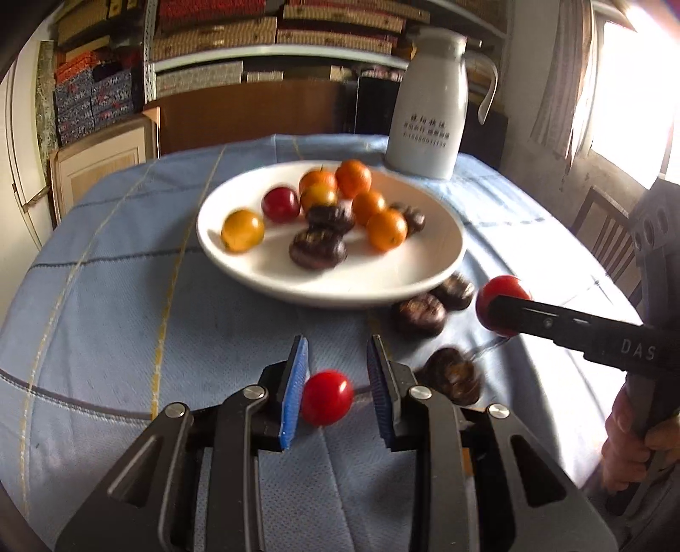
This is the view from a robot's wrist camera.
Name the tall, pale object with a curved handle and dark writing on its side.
It is a jug, probably a thermos-style one.
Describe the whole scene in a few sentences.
A table covered with a blue-grey cloth holds a white plate of small red, orange and yellow tomatoes and dark brown, wrinkled items, with more of these on the cloth. A black gripper reaches in from the bottom towards a red tomato, while a hand at the right holds another black tool near a second red one. A pale jug stands at the back of the table, in front of shelves stacked with patterned boxes.
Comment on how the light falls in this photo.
Bright daylight comes through a window at the right, washing out that side of the photo.
Need depth of the white jug @ (x=429, y=106) from the camera. Answer in centimeters. Tell me briefly.
The depth at the white jug @ (x=429, y=106) is 35.0 cm.
Any idea how far the spot at (x=215, y=276) is from the white jug @ (x=429, y=106)? Answer in centimeters. Answer in a sentence.
The segment joining the spot at (x=215, y=276) and the white jug @ (x=429, y=106) has a length of 41.4 cm.
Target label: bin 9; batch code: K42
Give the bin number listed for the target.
Bin 9
What's the camera's distance to the small red tomato @ (x=327, y=397)? Answer in centimeters. Answer in a sentence.
The z-distance from the camera to the small red tomato @ (x=327, y=397) is 11.7 cm.
